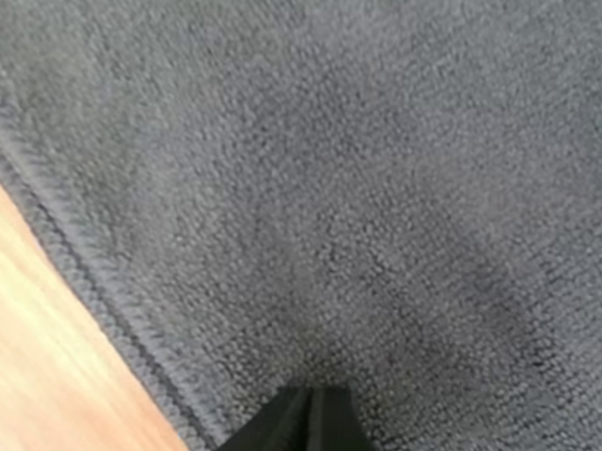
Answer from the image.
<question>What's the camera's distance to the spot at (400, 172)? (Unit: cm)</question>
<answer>around 11.2 cm</answer>
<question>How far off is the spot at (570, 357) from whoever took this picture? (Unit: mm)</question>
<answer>around 110 mm</answer>
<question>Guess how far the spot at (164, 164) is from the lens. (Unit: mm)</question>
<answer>around 117 mm</answer>
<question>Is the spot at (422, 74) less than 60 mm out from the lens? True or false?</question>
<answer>false</answer>
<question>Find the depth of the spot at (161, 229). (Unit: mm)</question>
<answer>around 116 mm</answer>
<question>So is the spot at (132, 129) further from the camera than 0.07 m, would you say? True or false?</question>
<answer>true</answer>
